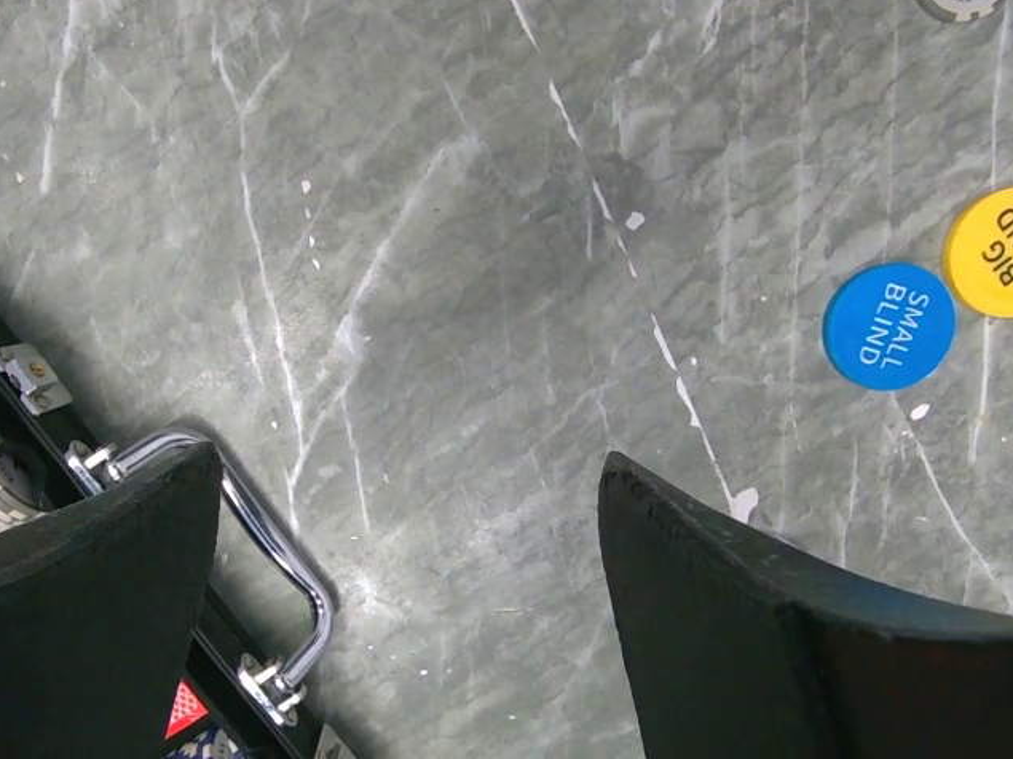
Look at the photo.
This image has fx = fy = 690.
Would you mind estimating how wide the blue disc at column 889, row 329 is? That'd be about 5.2 cm.
